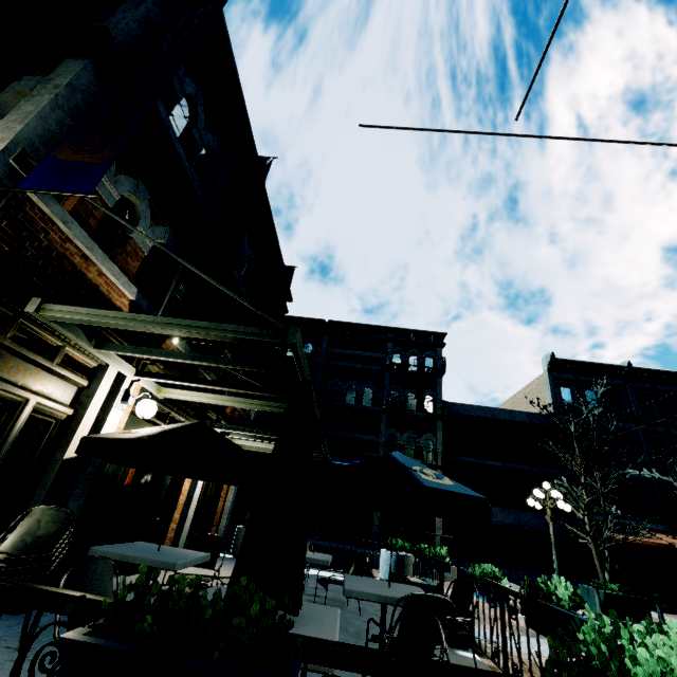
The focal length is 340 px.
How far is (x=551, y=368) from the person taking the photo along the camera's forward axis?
23562 mm

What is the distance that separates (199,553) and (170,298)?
14.0ft

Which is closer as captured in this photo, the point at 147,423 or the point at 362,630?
the point at 362,630

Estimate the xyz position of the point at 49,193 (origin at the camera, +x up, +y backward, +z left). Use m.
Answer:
(1.38, -3.20, 2.74)

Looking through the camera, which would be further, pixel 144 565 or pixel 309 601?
pixel 309 601

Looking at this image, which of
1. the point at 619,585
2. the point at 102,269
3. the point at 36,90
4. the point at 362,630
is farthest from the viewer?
the point at 619,585

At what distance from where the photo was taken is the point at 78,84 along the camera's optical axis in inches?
158

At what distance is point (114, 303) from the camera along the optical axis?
518cm

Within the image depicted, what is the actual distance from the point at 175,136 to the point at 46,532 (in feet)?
20.2

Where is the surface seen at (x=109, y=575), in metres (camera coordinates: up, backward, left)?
(-1.98, -2.82, 1.91)

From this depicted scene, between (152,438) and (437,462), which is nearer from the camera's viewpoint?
(152,438)

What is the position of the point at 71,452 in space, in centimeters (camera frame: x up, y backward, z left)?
(-158, -470, 370)

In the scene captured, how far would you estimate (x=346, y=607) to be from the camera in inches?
267

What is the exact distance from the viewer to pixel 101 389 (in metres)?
5.10

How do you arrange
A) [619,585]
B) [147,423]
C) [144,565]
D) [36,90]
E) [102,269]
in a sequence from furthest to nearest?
[619,585] > [147,423] > [102,269] > [36,90] > [144,565]

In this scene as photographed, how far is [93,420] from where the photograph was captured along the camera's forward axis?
16.5 ft

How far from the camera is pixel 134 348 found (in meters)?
4.53

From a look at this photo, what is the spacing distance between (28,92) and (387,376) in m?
17.9

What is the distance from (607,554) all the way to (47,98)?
1792 cm

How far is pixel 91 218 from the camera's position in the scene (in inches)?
181

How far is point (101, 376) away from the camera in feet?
16.9

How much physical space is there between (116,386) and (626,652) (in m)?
6.20

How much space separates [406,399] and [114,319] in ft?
56.7
